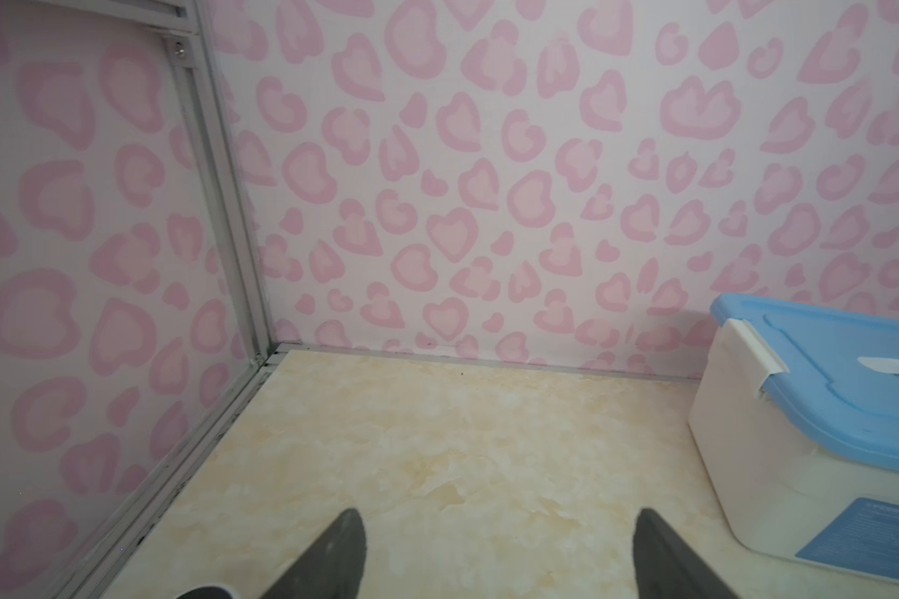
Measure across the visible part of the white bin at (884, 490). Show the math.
True size ≈ 27.9 cm
Edges: (846, 570), (895, 321)
Size in the image = √((895 - 846)² + (570 - 321)²) = 254 px
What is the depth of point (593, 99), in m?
0.450
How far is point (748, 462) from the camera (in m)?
0.372
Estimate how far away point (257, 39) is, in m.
0.414
